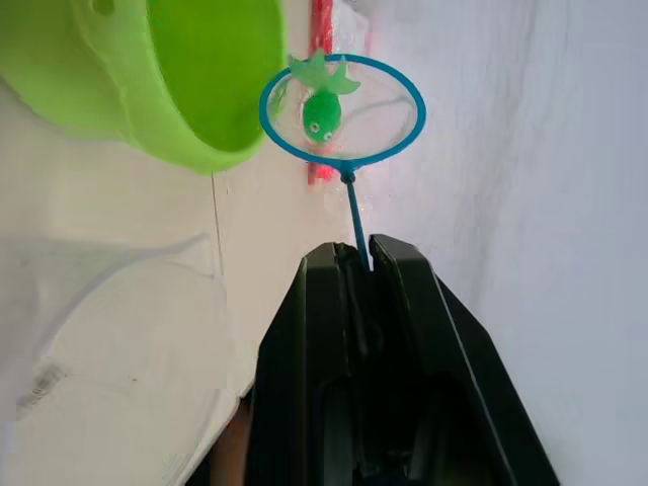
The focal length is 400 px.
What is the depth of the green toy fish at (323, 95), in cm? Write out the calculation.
Physical size: about 2.4 cm
Opposite edges: (305, 100), (357, 88)
Size in pixels = sqrt((357 - 305)^2 + (100 - 88)^2) = 53 px
Distance from the camera = focal length * physical size / size in pixels = 400 * 2.4 / 53 = 18.1 cm
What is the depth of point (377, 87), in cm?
19.1
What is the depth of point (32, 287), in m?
0.196
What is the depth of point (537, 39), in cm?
56.5
